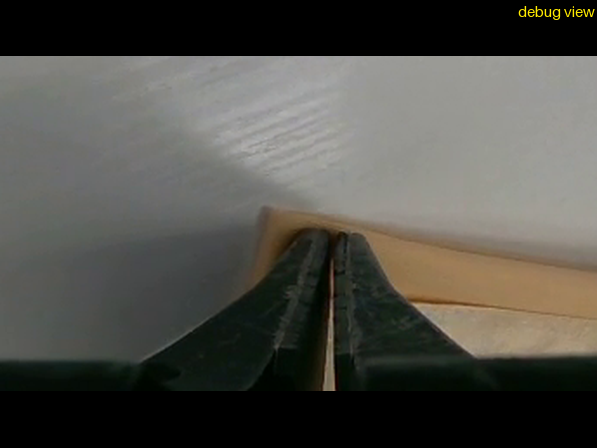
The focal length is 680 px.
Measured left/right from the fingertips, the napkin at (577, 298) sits 75 millimeters to the right.
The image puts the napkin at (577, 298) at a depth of 212 millimeters.
